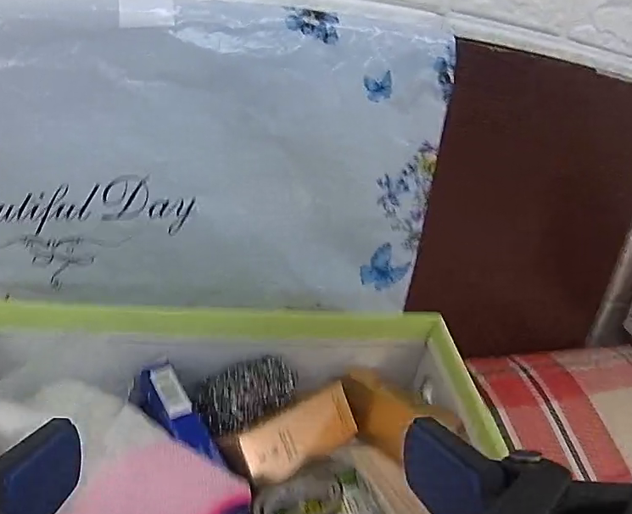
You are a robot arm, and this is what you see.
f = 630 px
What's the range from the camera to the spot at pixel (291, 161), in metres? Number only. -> 0.371
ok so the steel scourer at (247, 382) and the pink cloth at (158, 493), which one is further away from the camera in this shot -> steel scourer
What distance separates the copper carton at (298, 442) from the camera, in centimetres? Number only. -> 31.3
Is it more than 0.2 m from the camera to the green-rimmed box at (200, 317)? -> yes
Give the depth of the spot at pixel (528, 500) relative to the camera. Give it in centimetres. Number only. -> 8.2
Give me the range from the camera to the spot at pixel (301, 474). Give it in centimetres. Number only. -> 29.6
